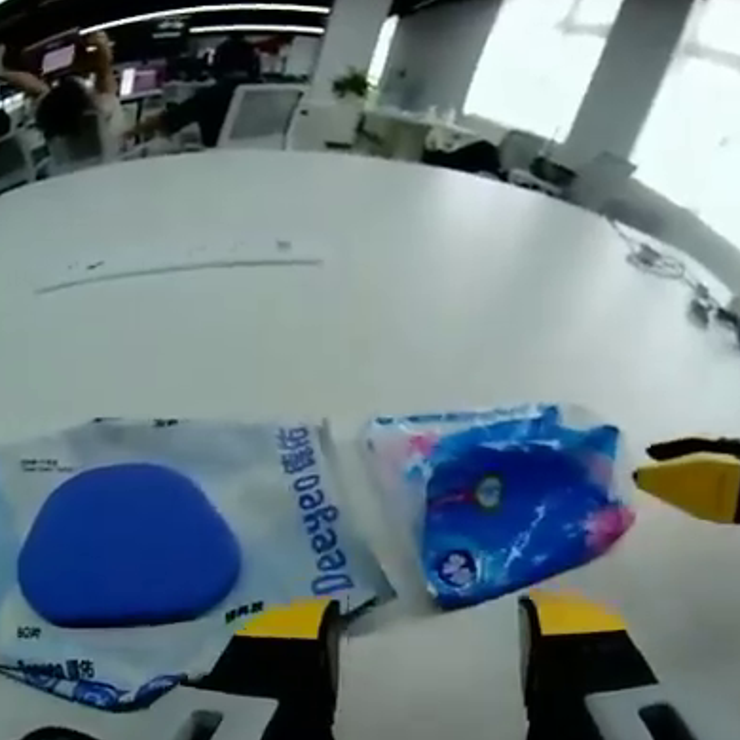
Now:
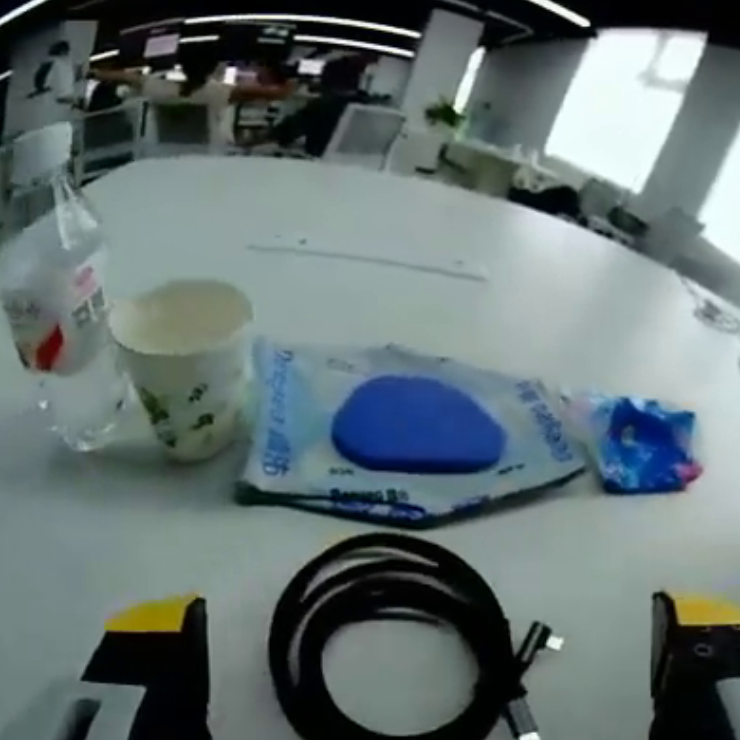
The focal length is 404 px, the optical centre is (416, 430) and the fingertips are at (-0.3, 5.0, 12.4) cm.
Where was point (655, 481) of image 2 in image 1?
[543, 561]
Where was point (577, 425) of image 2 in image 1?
[390, 495]
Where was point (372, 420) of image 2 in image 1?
[61, 551]
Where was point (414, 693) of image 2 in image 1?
out of view
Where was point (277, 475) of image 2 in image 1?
out of view
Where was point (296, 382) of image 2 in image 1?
out of view
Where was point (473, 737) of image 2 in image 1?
out of view
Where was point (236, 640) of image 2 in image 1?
out of view
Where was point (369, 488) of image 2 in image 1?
[50, 659]
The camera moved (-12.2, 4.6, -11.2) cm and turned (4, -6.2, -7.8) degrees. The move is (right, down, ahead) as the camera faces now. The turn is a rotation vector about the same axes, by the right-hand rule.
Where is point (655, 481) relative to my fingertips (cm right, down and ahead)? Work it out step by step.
Match in image 1: (543, 561)
Lens distortion: significant, but it mostly cancels in the depth
Without the rotation = (543, 561) rotated by (-4, 6.2, 7.8) degrees = (575, 619)
Parallax in y = 619 − 481 = 138 px
Pixels from centre = 619 − 430 = 189 px
Depth = (focal length × move down − pixels from centre × move ahead) ÷ parallax = (404 × 4.6 − 189 × (-11.2)) ÷ 138 = (1858.4 − (-2116.8)) ÷ 138 = 3975.2 ÷ 138 = 28.8 cm
Right of the camera ≈ 19.7 cm
Down from the camera ≈ 4.2 cm
From the fingertips = (right, down, depth) − fingertips = (19.7, 4.2, 28.8) − (-0.3, 5.0, 12.4) = (20.0, -0.8, 16.4) cm
Between the fingers? no
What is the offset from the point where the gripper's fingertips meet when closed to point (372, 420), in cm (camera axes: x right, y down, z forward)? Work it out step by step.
Match in image 1: (61, 551)
Lens distortion: too large to triangulate
Depth by eye ≈ 23.9 cm
Right of the camera = (x − centre x) × depth ÷ focal length = (372 − 416) × 23.9 ÷ 404 = -2.6 cm
Down from the camera = (y − centre y) × depth ÷ focal length = (420 − 430) × 23.9 ÷ 404 = -0.6 cm
From the fingertips = (right, down, depth) − fingertips = (-2.6, -0.6, 23.9) − (-0.3, 5.0, 12.4) = (-2.3, -5.6, 11.5) cm
Between the fingers? no
